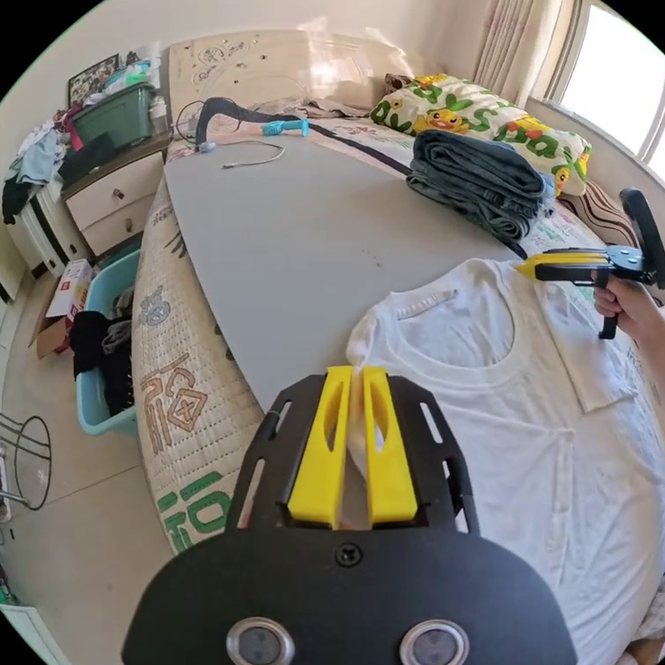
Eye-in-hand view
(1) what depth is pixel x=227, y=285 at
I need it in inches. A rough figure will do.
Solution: Estimated at 12 inches.
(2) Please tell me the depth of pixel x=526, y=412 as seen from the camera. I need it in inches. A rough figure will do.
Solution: Looks like 8 inches.
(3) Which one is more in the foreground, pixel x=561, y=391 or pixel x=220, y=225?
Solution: It's pixel x=561, y=391.
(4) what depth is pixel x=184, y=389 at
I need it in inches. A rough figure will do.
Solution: That's 9 inches.
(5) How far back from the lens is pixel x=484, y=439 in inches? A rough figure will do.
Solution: 8 inches, roughly.
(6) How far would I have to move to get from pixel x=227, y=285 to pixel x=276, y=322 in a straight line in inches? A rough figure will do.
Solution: Best guess: 4 inches.
